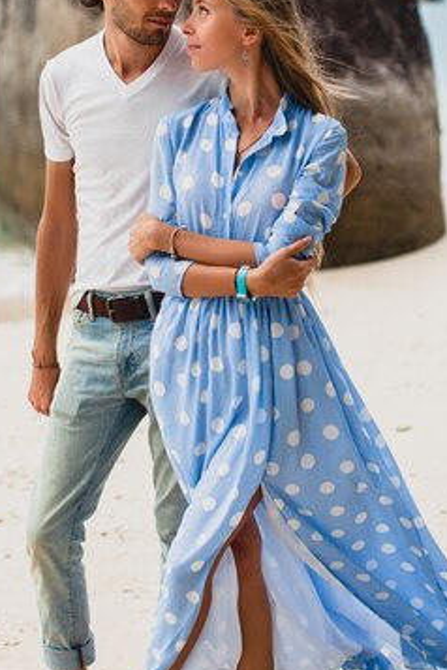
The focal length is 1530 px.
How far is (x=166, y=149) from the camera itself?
8.80 feet

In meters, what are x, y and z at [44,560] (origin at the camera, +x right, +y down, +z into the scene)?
(-0.33, 0.41, 2.82)

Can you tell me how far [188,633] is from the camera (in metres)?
2.55

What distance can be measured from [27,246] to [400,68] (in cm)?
248

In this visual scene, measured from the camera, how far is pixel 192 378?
2.60m

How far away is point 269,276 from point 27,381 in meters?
3.04

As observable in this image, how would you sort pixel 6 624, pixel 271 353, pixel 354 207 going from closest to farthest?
pixel 271 353
pixel 6 624
pixel 354 207

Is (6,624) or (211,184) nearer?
(211,184)

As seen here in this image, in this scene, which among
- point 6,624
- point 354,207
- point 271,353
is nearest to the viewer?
point 271,353

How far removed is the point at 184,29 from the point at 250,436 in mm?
726

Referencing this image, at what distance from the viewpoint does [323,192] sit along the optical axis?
2555 millimetres

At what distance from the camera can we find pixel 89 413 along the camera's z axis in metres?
2.77

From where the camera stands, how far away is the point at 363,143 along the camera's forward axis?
23.4 feet

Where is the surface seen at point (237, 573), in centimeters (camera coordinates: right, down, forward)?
(2, 40, 259)

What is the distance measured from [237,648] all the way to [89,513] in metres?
0.40

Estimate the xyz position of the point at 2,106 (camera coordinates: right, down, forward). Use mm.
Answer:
(-1263, -1311, 8745)

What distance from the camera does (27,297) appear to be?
287 inches

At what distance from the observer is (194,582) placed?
99.4 inches

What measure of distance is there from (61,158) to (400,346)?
109 inches

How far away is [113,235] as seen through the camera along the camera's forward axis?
111 inches

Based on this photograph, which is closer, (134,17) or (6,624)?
(134,17)

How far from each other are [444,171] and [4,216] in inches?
154
